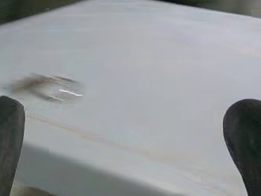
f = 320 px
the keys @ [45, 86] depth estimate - 308mm
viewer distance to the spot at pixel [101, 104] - 295mm
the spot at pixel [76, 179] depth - 216mm
